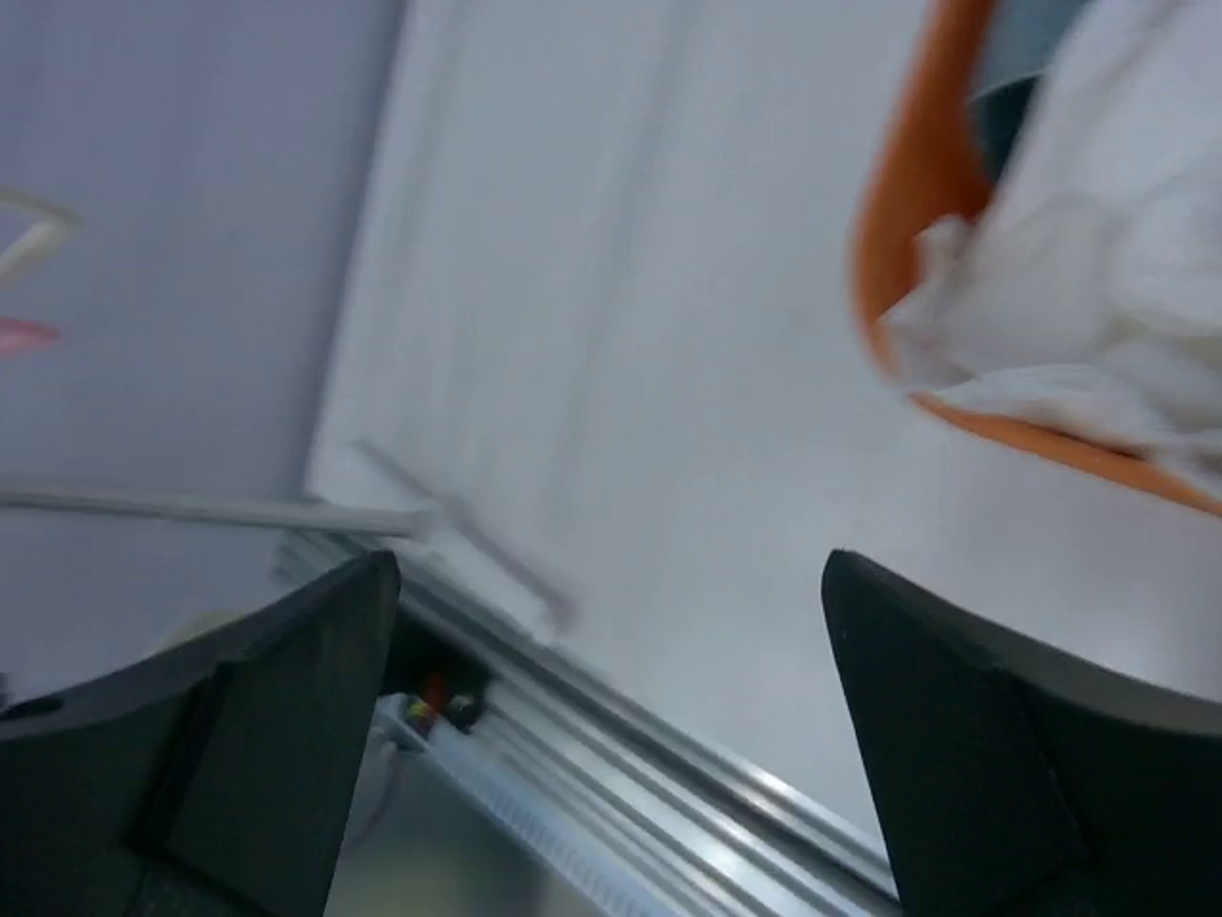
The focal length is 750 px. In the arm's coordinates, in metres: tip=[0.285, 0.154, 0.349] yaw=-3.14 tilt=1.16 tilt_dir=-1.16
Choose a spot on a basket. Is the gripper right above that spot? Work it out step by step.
Basket: pixel (927, 180)
Spot straight below the gripper: (1055, 560)
Gap right in the picture ≈ 0.009 m (measured in the arm's xy plane; from this camera angle, the point appears left of the landing spot)
Gap up in the picture ≈ 0.143 m
Picture right, in the arm's axes = (cos(yaw), sin(yaw)) = (cos(-3.14), sin(-3.14)) = (-1.000, -0.002)
Picture up, in the arm's axes = (-sin(yaw), cos(yaw)) = (0.002, -1.000)
Move = gap right × picture right + gap up × picture up = 0.009 × (-1.000, -0.002) + 0.143 × (0.002, -1.000) = (-0.009, -0.143) m
New position = tip + move = (0.285, 0.154) + (-0.009, -0.143) = (0.276, 0.011) m
Distance to move = √((-0.009)² + (-0.143)²) = 0.143 m
Lined up (within 0.02 m)? 0.143 ≥ 0.02, so no
